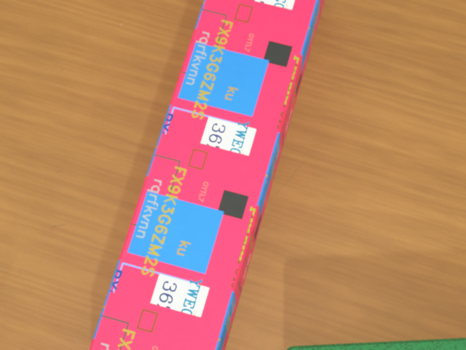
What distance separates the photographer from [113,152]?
0.396 meters

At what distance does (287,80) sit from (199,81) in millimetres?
35

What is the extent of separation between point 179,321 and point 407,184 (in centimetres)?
11.5

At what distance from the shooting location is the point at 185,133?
1.182 ft

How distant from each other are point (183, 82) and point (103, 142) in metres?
0.053

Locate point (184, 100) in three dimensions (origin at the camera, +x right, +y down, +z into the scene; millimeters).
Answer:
(-19, -29, 364)

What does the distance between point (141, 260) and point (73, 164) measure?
0.230ft

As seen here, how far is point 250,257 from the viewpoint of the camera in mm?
374

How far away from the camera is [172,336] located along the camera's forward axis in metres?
0.337

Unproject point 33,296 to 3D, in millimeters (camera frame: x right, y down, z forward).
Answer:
(-81, 49, 379)

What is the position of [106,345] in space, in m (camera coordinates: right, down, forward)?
(-0.045, 0.061, 0.336)

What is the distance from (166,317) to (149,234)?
0.104 ft

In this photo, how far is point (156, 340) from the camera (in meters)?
0.337

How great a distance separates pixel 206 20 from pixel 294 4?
3.6 cm

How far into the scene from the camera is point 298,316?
37.3 cm

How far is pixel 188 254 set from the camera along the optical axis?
346 mm

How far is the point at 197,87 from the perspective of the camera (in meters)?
0.366

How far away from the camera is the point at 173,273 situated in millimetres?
344
